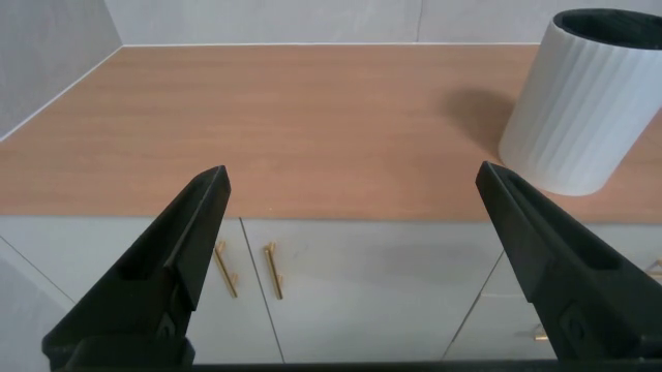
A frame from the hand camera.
Query: Okay, the spot at (x=25, y=127) versus the spot at (x=290, y=192): which one's closer to the camera? Return JSON.
Result: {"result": "spot at (x=290, y=192)"}
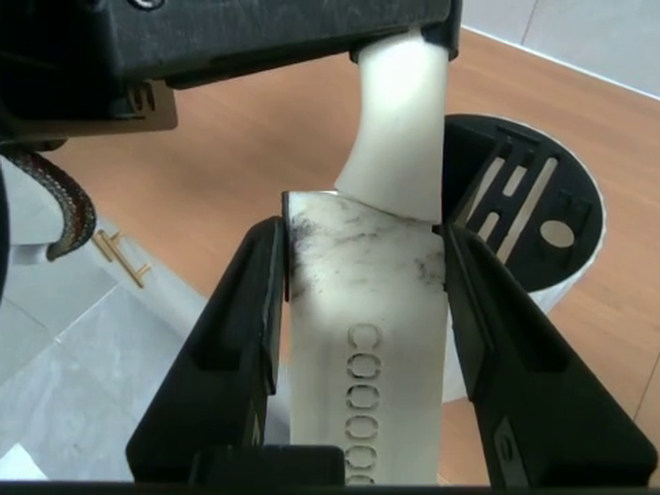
Query: Okay, the spot at (x=289, y=157) versus the spot at (x=11, y=362): which one's closer to the camera? Return JSON.
Result: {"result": "spot at (x=289, y=157)"}
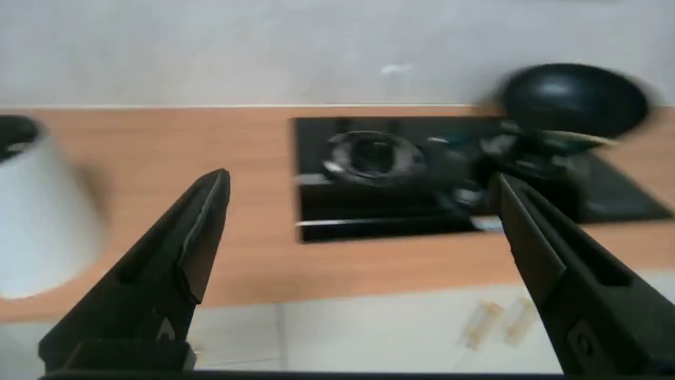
Query: Okay, the spot at (x=120, y=124) versus the spot at (x=405, y=260): which one's closer to the camera? Return JSON.
Result: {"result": "spot at (x=405, y=260)"}
